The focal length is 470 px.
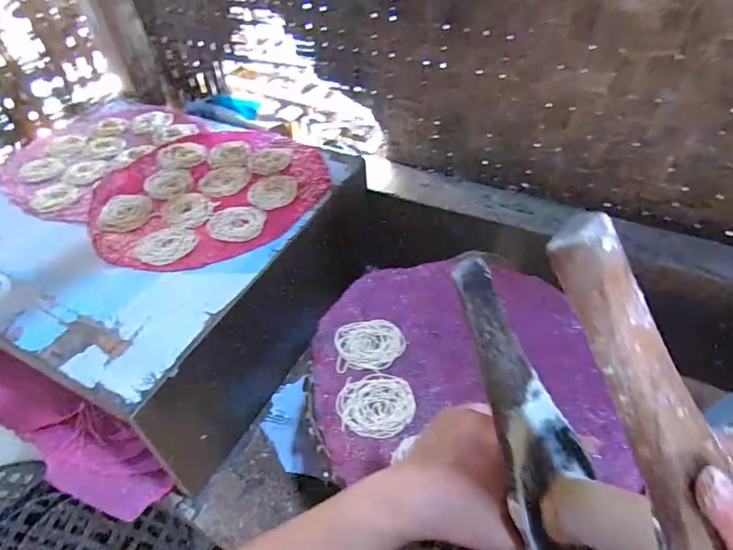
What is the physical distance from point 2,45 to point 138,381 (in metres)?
0.91

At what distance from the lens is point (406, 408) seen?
487 millimetres

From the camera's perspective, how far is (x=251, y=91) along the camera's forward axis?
1227 mm

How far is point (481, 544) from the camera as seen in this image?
0.28m

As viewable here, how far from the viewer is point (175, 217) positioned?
67.8cm

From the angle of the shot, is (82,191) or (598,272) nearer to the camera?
(598,272)

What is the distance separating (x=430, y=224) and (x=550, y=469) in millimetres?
619

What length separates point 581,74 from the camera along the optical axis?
0.75 meters

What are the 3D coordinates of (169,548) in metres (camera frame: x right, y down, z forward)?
(-0.521, 0.723, 1.172)

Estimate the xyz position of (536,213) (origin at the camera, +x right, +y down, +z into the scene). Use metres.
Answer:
(0.310, -0.111, 0.901)

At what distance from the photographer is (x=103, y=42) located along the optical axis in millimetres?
1072

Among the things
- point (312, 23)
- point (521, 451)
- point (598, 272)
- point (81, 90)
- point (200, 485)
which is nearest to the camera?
point (598, 272)

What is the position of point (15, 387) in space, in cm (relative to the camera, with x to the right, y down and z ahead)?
(-56.0, 18.1, 70.3)

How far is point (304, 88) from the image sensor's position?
3.969 ft

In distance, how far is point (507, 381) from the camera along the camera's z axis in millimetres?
247

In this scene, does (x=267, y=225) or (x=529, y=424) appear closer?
(x=529, y=424)

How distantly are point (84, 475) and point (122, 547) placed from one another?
685 millimetres

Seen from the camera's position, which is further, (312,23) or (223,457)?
(312,23)

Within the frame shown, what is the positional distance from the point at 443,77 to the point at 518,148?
18.2 cm

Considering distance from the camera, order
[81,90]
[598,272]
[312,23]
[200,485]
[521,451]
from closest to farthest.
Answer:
[598,272], [521,451], [200,485], [312,23], [81,90]

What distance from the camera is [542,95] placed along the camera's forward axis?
0.79 meters

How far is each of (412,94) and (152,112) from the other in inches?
19.34

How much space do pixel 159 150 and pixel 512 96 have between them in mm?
600
